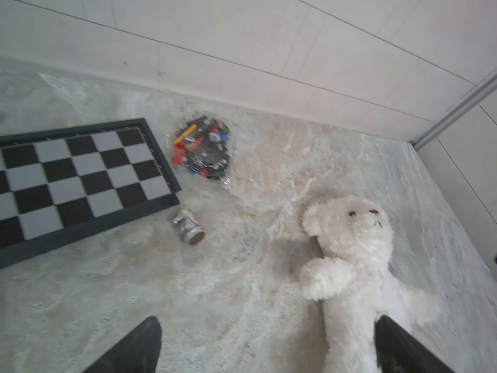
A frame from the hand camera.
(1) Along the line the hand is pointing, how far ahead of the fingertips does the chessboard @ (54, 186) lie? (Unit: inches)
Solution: 6.4 inches more.
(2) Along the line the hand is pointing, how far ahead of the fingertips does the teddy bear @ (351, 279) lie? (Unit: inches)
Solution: 6.1 inches more.
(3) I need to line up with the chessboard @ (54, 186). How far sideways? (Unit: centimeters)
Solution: Close to 22.7 centimeters to the left.
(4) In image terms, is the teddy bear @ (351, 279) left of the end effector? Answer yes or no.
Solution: no
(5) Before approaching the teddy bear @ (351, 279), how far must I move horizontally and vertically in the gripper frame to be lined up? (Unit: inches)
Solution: The gripper should go 4.5 inches to the right and 5.2 inches down.
